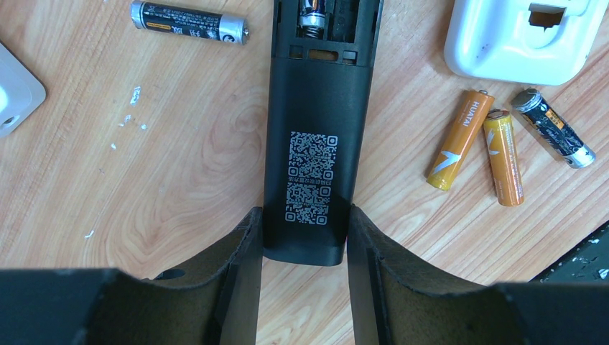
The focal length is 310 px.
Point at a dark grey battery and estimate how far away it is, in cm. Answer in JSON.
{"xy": [529, 103], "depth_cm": 12.2}
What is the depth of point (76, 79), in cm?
13.1
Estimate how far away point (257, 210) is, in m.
0.142
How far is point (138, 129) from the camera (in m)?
0.138
